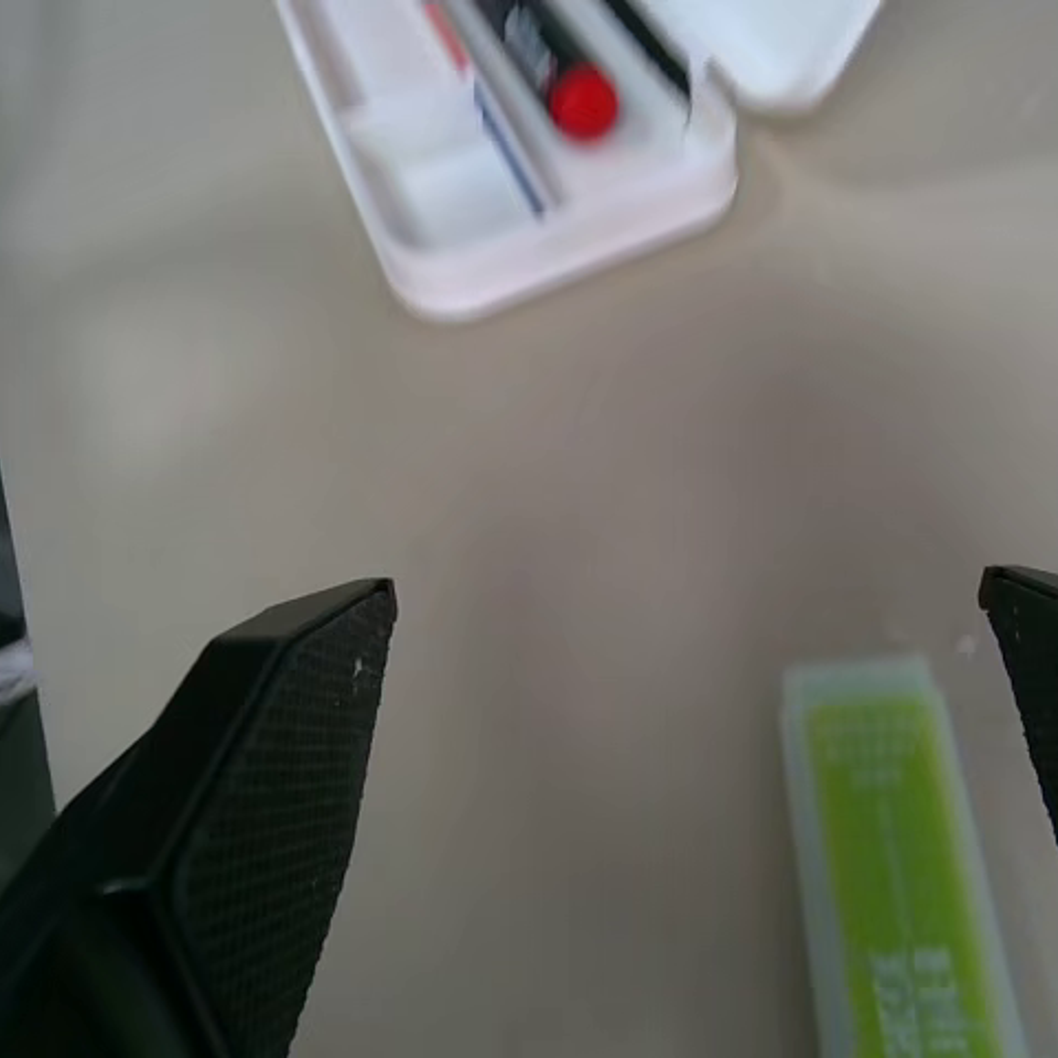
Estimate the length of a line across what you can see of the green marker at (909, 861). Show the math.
Real size ~ 2.7 cm
Edges: (798, 876), (982, 852)
Size in the image = sqrt((982 - 798)**2 + (876 - 852)**2) = 186 px
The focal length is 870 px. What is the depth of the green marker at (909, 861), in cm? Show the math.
Distance from the camera = focal length * real size / size in the image = 870 * 2.7 / 186 = 12.6 cm
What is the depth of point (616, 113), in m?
0.220
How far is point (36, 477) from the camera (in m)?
0.198
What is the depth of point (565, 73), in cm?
22.0
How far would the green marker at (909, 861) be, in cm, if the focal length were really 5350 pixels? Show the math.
Distance from the camera = focal length * real size / size in the image = 5350 * 2.7 / 186 = 77.7 cm
